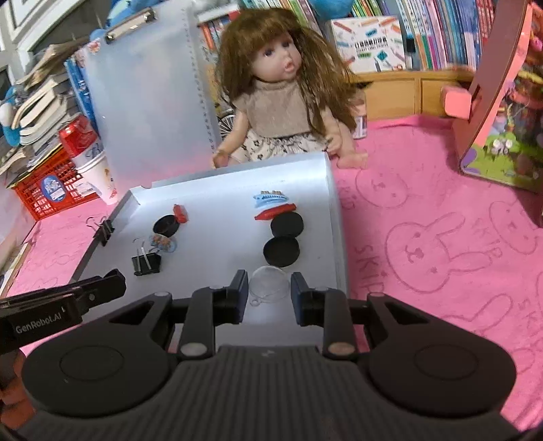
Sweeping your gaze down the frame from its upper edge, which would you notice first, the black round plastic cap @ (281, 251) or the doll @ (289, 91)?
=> the doll
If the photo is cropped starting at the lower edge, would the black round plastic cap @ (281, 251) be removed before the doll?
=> yes
